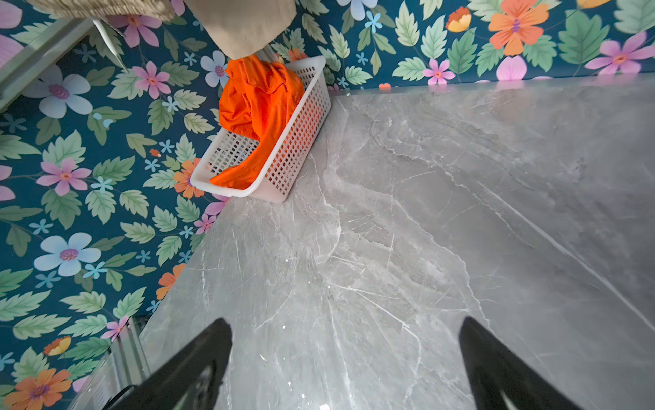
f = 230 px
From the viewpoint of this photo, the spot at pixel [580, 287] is 23.1 cm away.
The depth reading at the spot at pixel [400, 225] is 35.4 cm.
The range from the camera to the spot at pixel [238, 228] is 54.2 cm.
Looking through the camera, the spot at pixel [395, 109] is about 48.2 cm away.
